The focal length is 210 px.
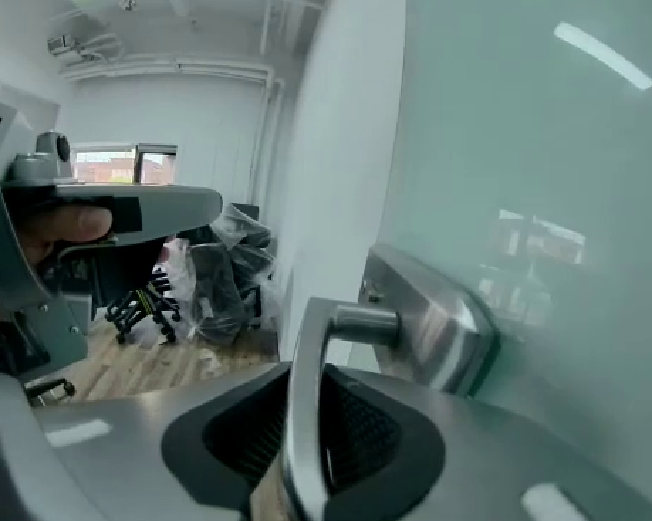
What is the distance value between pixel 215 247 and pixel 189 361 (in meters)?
0.823

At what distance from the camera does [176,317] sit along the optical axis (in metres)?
1.559

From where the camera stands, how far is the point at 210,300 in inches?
55.21

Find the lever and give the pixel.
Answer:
[307,426]

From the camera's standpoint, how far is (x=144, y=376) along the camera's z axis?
0.981m

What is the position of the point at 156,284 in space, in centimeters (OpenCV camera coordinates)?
(-132.2, 18.8, 139.6)

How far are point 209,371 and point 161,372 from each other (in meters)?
0.323

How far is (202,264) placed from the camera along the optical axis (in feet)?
4.126

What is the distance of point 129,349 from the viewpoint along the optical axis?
1145 millimetres

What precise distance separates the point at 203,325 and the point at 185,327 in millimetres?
277

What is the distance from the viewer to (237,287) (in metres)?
1.462

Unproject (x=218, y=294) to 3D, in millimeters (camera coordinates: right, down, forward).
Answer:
(-767, 243, 1405)

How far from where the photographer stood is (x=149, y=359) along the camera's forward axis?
1.132m

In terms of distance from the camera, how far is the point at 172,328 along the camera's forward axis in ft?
4.784
